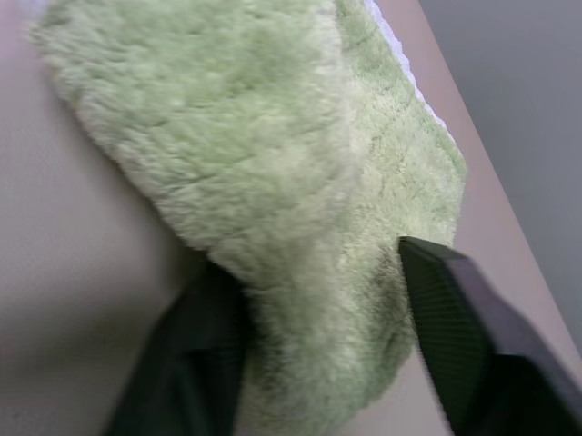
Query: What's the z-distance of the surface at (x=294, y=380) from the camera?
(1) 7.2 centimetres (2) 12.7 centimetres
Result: 1
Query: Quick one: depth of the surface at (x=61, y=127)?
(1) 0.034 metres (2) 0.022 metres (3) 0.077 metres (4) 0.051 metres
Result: 3
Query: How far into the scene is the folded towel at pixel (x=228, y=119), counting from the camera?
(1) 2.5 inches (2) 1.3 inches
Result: 1
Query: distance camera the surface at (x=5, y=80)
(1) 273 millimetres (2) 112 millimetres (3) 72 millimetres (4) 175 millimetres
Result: 3
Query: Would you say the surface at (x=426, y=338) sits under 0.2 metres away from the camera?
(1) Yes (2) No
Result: 1
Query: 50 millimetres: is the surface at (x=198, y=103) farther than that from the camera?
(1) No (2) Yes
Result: 2
